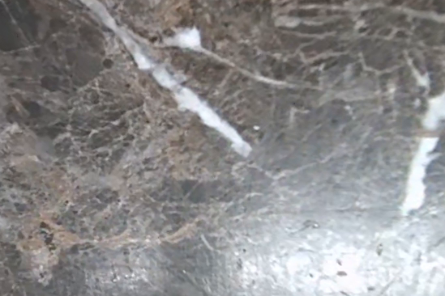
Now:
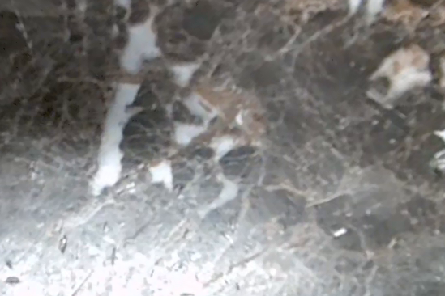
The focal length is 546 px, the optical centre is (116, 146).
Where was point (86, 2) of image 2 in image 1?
[395, 87]
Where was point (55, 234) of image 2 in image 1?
[373, 242]
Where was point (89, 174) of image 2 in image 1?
[399, 201]
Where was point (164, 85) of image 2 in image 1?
out of view
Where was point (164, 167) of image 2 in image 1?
out of view
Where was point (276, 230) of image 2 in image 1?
out of view
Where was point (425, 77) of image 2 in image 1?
out of view
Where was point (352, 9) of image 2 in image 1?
out of view
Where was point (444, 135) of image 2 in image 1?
out of view
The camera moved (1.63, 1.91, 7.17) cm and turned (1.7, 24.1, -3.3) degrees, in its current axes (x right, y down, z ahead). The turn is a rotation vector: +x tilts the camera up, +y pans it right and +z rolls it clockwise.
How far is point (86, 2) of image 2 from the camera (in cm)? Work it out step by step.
Match in image 1: (395, 87)
Lens distortion: small, but non-square pixels can throw off triangulation
Depth ≈ 11.3 cm
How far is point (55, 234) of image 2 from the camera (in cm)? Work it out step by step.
Match in image 1: (373, 242)
Lens distortion: small, but non-square pixels can throw off triangulation
Depth ≈ 12.8 cm
